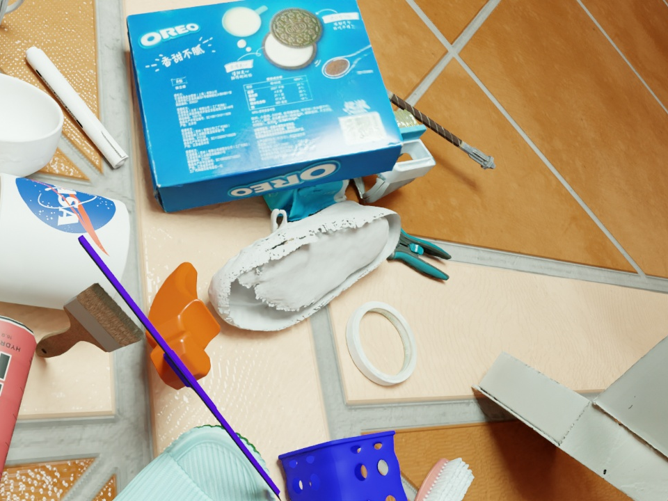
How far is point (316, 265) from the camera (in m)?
0.610
